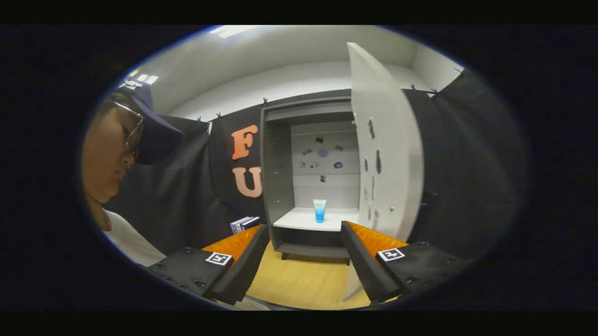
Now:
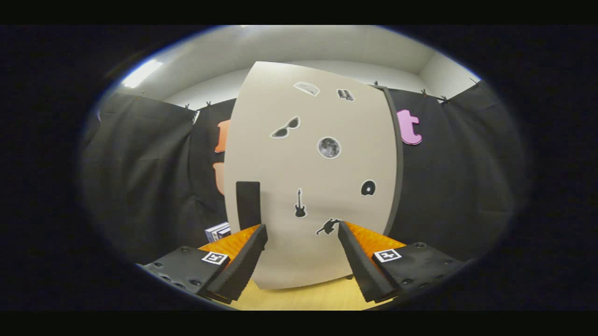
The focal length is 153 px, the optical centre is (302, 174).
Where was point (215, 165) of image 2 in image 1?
[234, 170]
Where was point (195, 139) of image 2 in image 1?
[212, 149]
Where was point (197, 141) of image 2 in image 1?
[215, 150]
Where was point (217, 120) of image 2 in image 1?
[230, 130]
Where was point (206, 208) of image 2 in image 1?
[229, 208]
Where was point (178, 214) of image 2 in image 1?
[204, 215]
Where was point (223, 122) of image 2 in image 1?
[236, 131]
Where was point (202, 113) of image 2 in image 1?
[214, 124]
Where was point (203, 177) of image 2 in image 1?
[225, 181]
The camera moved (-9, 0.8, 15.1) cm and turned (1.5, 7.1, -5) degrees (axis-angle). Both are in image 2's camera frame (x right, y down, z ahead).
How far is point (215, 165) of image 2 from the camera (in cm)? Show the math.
Match in image 1: (234, 170)
Lens distortion: too large to triangulate
Depth: about 105.5 cm
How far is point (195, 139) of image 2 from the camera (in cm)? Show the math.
Match in image 1: (212, 149)
Lens distortion: too large to triangulate
Depth: about 109.3 cm
